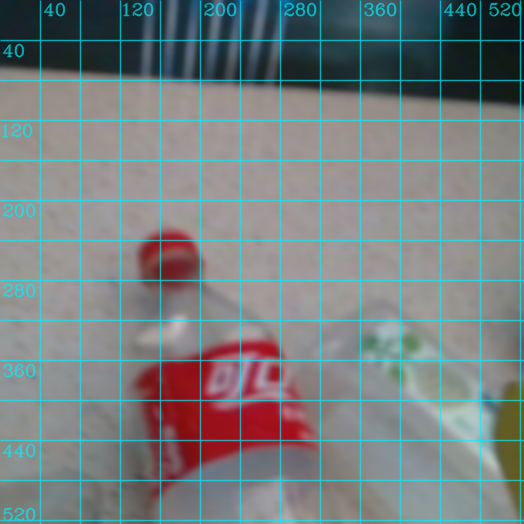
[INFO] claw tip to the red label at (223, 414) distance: 12 cm
